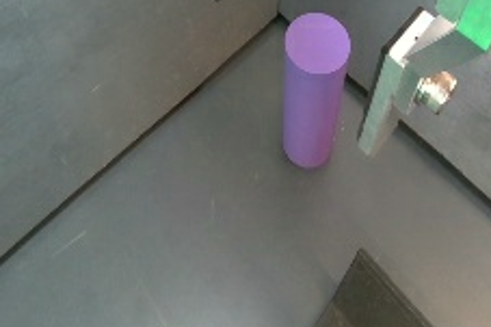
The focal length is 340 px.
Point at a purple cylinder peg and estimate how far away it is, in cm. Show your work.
Location: (316, 44)
Opposite edges: (284, 89), (340, 91)
Apparent size = √((340 − 284)² + (91 − 89)²) = 56 px
True size ≈ 4.4 cm
Depth = focal length × true size ÷ apparent size = 340 × 4.4 ÷ 56 = 26.7 cm
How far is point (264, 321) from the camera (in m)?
0.26
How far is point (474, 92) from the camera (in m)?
0.30
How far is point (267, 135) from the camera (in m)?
0.34
